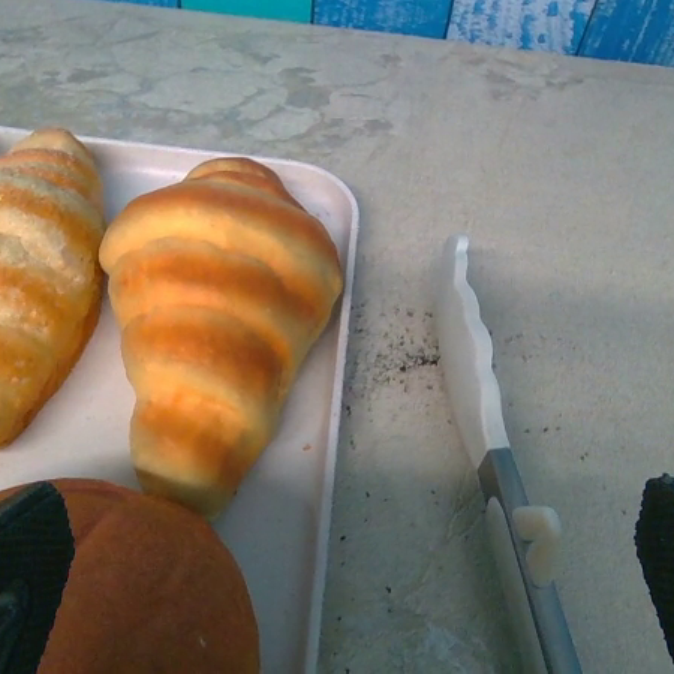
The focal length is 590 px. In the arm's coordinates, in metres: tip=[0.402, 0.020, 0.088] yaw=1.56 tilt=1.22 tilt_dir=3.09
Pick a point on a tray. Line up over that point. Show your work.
Tray: at (274, 527)
Where the gripper would land: (326, 621)
Error right in the picture ≈ -0.015 m
Error up in the picture ≈ 0.027 m
Picture right, in the arm's axes = (cos(yaw), sin(yaw)) = (cos(1.56), sin(1.56)) = (0.011, 1.000)
Picture up, in the arm's axes = (-sin(yaw), cos(yaw)) = (-1.000, 0.011)
Move = error right × picture right + error up × picture up = -0.015 × (0.011, 1.000) + 0.027 × (-1.000, 0.011) = (-0.027, -0.015) m
Goal = tip + move = (0.402, 0.020) + (-0.027, -0.015) = (0.375, 0.005) m
Length of the move = √((-0.027)² + (-0.015)²) = 0.031 m
Already lined up (within 0.02 m)? 0.031 ≥ 0.02, so no
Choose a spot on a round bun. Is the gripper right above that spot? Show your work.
Round bun: at (155, 602)
Where the gripper would land: (326, 621)
Error right in the picture ≈ -0.036 m
Error up in the picture ≈ -0.005 m (measured in the arm's xy plane; from this camera angle, the point appears above the landing spot)
Picture right, in the arm's axes = (cos(yaw), sin(yaw)) = (cos(1.56), sin(1.56)) = (0.011, 1.000)
Picture up, in the arm's axes = (-sin(yaw), cos(yaw)) = (-1.000, 0.011)
Move = error right × picture right + error up × picture up = -0.036 × (0.011, 1.000) + (-0.005) × (-1.000, 0.011) = (0.005, -0.036) m
Goal = tip + move = (0.402, 0.020) + (0.005, -0.036) = (0.407, -0.016) m
Length of the move = √(0.005² + (-0.036)²) = 0.036 m
Lined up (within 0.02 m)? 0.036 ≥ 0.02, so no
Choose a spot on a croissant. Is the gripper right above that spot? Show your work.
Croissant: at (225, 273)
Where the gripper would land: (326, 621)
Error right in the picture ≈ -0.035 m
Error up in the picture ≈ 0.087 m
Picture right, in the arm's axes = (cos(yaw), sin(yaw)) = (cos(1.56), sin(1.56)) = (0.011, 1.000)
Picture up, in the arm's axes = (-sin(yaw), cos(yaw)) = (-1.000, 0.011)
Move = error right × picture right + error up × picture up = -0.035 × (0.011, 1.000) + 0.087 × (-1.000, 0.011) = (-0.087, -0.034) m
Goal = tip + move = (0.402, 0.020) + (-0.087, -0.034) = (0.315, -0.014) m
Length of the move = √((-0.087)² + (-0.034)²) = 0.093 m
Lined up (within 0.02 m)? 0.093 ≥ 0.02, so no
